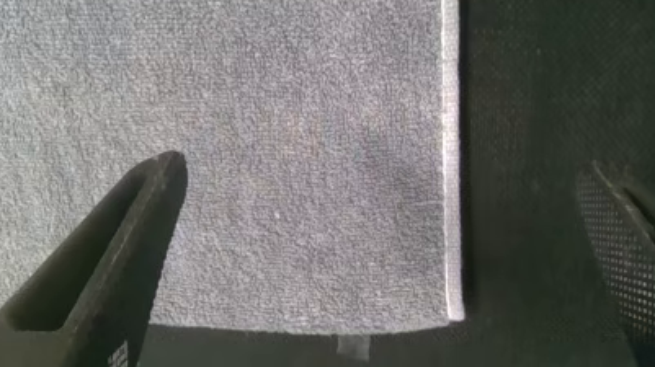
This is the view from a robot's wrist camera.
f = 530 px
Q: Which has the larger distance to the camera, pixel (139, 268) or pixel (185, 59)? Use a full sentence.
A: Of the pair pixel (139, 268) and pixel (185, 59), the one farther out is pixel (185, 59).
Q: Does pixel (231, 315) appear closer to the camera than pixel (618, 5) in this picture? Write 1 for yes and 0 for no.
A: 0
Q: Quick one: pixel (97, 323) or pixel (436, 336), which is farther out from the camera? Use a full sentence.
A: Seen from the camera, of pixel (436, 336) and pixel (97, 323) the further one is pixel (436, 336).
